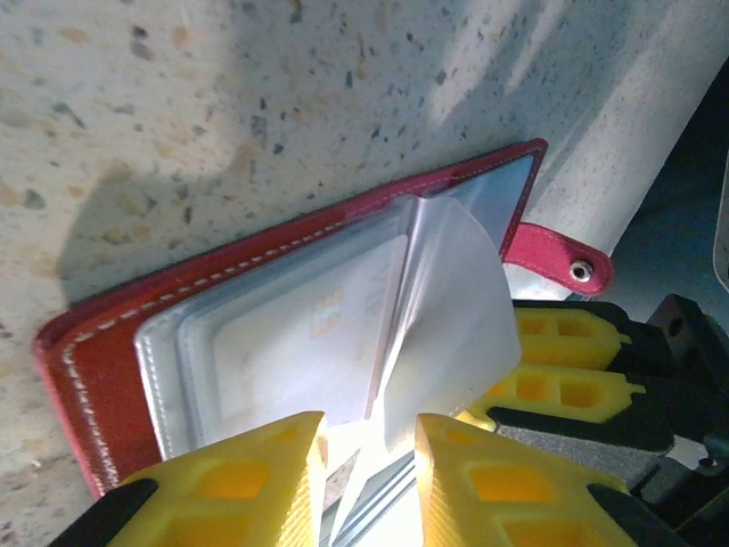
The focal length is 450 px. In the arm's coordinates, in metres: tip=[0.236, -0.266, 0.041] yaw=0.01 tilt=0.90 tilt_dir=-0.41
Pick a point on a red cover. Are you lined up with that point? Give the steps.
Red cover: at (84, 348)
Spot straight below the gripper: (302, 377)
Offset right in the picture ~ -0.031 m
Offset up in the picture ~ 0.038 m
Picture right, in the arm's axes = (cos(yaw), sin(yaw)) = (cos(0.01), sin(0.01)) = (1.000, 0.010)
Picture up, in the arm's axes = (-sin(yaw), cos(yaw)) = (-0.010, 1.000)
Move = offset right * picture right + offset up * picture up = -0.031 * (1.000, 0.010) + 0.038 * (-0.010, 1.000) = (-0.031, 0.038) m
Target = tip + move = (0.236, -0.266) + (-0.031, 0.038) = (0.205, -0.228) m
Distance to move = sqrt((-0.031)**2 + 0.038**2) = 0.049 m
Lined up (within 0.02 m)? 0.049 >= 0.02, so no
